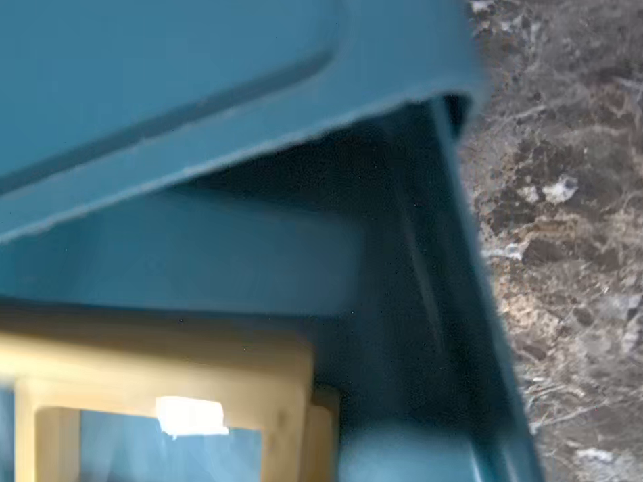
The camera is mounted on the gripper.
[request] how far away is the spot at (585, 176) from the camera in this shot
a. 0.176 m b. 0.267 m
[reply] b.
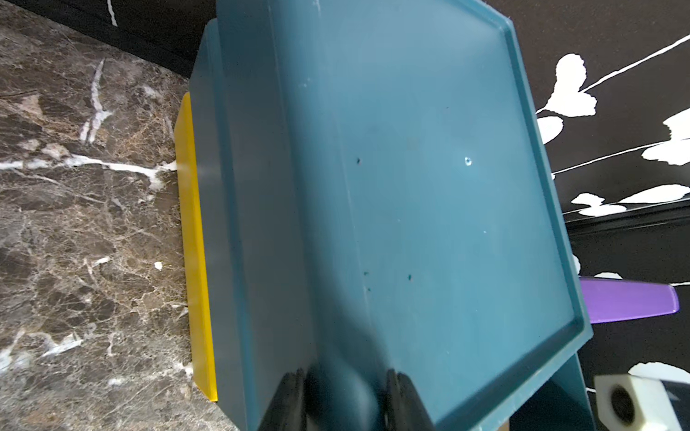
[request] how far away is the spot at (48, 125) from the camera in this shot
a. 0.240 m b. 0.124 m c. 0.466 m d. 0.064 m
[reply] a.
